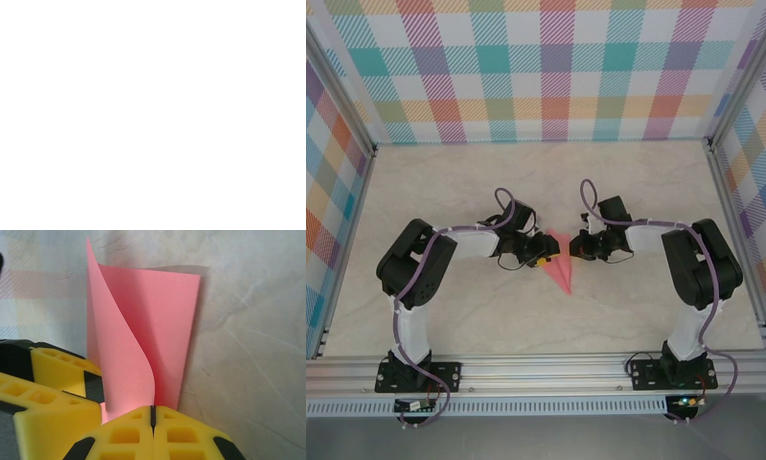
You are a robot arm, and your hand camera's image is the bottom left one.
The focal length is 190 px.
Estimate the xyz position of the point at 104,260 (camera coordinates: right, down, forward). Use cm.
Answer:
(-2.9, -5.4, 11.8)

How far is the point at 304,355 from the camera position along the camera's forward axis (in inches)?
2.26

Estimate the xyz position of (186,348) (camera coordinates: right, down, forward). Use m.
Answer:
(0.017, 0.001, 0.087)

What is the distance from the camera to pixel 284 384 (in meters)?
0.06

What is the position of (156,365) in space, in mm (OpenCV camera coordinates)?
(3, 10, 99)

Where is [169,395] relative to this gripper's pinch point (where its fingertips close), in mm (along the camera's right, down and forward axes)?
(8, -9, 5)

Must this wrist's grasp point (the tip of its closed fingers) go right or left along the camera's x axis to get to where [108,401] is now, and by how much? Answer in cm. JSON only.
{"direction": "left", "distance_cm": 3.0}

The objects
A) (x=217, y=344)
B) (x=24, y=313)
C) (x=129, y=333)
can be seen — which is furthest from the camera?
(x=24, y=313)

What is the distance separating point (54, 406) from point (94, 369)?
0.05 meters

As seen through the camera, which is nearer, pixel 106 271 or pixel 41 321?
pixel 106 271

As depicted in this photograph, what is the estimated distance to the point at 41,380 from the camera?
0.13 m

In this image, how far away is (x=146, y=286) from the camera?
0.311ft

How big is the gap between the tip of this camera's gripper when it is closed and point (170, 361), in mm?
29

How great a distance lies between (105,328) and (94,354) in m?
0.04

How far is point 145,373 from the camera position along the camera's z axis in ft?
0.33

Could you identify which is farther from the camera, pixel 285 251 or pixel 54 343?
pixel 54 343

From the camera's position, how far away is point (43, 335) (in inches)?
8.94

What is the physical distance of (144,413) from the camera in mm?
82

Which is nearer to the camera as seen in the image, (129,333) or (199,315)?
(199,315)

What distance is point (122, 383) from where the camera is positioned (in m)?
0.11

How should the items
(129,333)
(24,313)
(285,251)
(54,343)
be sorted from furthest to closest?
(24,313), (54,343), (129,333), (285,251)

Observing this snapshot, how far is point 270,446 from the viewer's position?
0.07m

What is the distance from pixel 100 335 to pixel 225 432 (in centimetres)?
8.5

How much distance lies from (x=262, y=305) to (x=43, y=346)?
0.15m

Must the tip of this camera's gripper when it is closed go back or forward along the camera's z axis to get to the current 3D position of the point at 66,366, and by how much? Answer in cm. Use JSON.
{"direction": "forward", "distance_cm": 3.8}

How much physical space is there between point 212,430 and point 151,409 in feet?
0.10
